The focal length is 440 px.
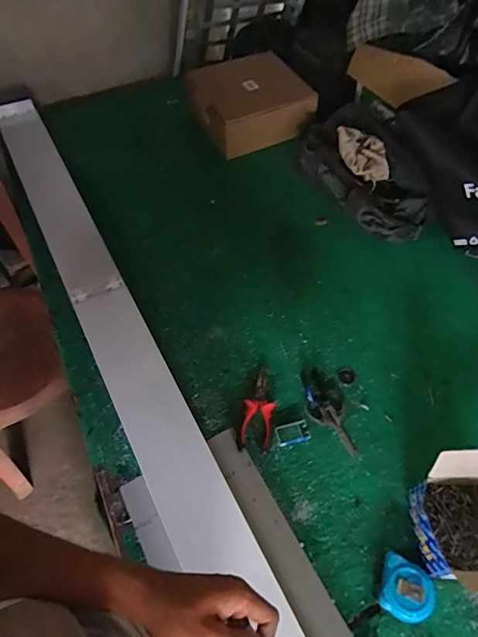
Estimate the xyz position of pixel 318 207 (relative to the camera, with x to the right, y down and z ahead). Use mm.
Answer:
(180, -252, 1005)

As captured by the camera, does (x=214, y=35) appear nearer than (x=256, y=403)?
No

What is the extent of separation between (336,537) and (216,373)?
32.0cm

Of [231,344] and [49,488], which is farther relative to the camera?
[49,488]

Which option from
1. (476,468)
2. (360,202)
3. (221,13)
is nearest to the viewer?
(476,468)

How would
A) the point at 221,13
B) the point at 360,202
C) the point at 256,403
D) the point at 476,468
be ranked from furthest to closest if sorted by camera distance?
the point at 221,13 > the point at 360,202 > the point at 256,403 > the point at 476,468

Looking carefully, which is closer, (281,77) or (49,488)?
(281,77)

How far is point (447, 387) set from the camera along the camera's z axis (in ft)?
2.52

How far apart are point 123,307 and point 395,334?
0.51 metres

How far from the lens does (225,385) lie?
781mm

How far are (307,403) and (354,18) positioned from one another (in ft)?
2.69

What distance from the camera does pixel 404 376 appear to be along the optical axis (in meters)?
0.79

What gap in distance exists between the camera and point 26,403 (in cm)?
103.6

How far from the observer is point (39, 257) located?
126.7cm

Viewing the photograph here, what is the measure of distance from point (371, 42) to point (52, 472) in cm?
141.6

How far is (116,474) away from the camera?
0.70 meters

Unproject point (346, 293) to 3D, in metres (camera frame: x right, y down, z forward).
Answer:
(0.215, -0.050, 0.889)

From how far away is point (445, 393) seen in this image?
2.507 feet

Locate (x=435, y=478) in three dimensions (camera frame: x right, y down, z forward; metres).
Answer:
(0.267, 0.218, 0.604)

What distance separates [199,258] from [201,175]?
350mm

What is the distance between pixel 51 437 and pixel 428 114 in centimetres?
130.9

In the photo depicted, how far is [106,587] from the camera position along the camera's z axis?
1.212ft

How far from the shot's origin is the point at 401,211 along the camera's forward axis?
3.087ft
